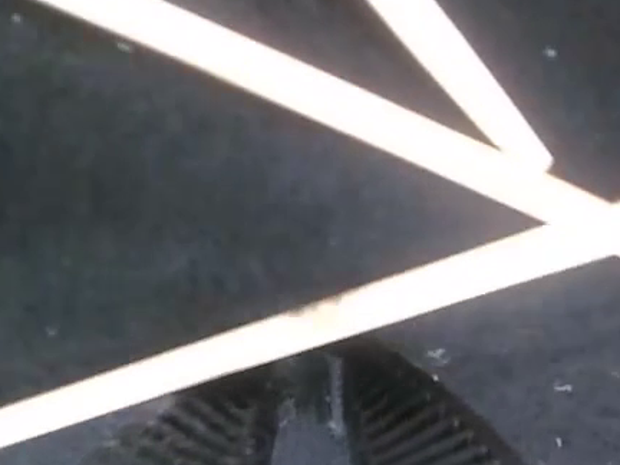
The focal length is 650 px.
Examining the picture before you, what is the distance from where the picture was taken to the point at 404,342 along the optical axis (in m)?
0.11

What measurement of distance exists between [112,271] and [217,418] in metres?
0.03

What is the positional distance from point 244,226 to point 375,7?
39 millimetres

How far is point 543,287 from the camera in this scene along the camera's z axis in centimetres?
10.7

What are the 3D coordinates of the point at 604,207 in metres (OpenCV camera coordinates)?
(0.046, -0.004, 0.100)

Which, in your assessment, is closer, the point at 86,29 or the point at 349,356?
the point at 86,29

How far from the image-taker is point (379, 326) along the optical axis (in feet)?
0.37

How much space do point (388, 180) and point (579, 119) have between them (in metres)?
0.03

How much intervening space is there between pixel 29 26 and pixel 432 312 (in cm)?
7.5

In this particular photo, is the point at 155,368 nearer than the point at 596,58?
No

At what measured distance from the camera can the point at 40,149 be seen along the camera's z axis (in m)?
0.10

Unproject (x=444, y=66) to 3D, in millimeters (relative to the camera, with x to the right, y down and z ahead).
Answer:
(19, -24, 93)

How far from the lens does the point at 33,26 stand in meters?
0.09

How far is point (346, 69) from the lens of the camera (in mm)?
94

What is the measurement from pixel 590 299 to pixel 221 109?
6.8 centimetres

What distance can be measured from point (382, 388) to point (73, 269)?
54 millimetres

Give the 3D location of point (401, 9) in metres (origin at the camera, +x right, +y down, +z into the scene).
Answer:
(0.013, -0.031, 0.090)

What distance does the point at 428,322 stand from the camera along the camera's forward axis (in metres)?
0.11

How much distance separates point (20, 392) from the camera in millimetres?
123

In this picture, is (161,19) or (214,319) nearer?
(161,19)

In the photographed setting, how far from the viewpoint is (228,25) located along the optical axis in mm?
93
